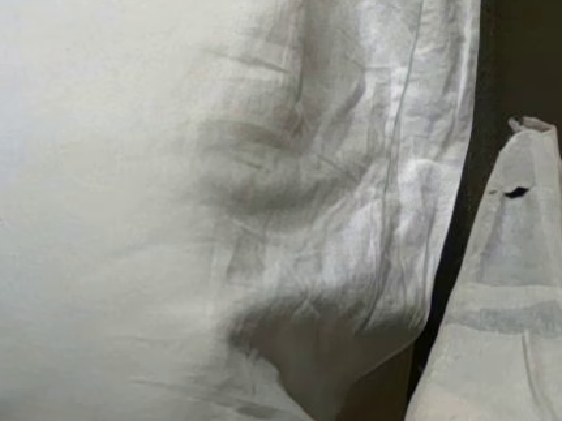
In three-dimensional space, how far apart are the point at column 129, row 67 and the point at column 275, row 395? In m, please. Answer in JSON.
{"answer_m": 0.139}

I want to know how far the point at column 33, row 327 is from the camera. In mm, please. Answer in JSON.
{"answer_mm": 300}

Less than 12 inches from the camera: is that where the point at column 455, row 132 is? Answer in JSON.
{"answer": false}

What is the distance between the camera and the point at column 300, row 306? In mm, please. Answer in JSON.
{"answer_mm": 330}

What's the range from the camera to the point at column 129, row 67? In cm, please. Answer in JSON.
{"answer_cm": 34.9}

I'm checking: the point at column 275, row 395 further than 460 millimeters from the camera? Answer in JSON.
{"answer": false}

